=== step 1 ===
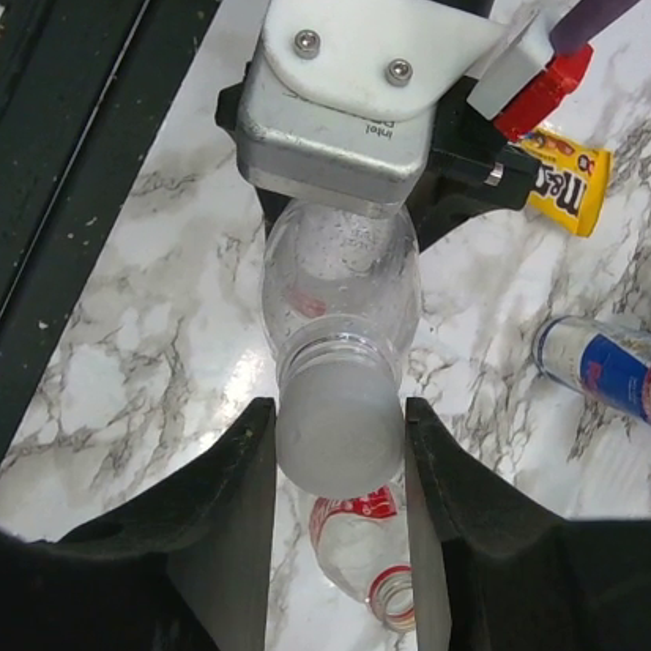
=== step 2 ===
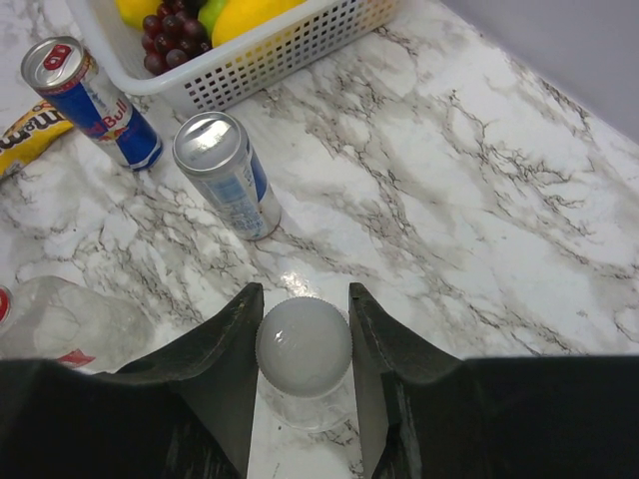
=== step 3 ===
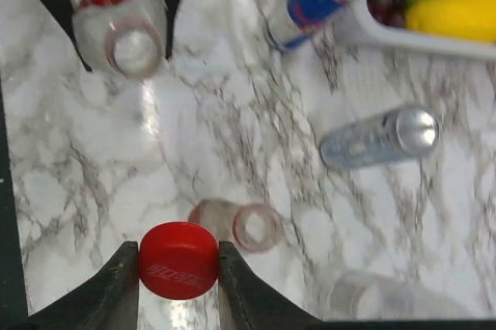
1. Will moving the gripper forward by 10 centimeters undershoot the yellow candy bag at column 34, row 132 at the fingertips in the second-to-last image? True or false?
true
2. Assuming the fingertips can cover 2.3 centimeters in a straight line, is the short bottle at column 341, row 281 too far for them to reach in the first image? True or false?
true
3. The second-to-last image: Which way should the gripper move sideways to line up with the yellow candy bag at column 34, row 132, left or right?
left
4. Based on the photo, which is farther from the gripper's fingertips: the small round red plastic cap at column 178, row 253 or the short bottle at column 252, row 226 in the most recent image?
short bottle
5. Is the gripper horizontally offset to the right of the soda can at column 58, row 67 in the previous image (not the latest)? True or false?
true
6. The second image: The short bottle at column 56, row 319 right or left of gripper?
left
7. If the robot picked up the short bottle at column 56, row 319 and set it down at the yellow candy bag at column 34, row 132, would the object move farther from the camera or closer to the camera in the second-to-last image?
farther
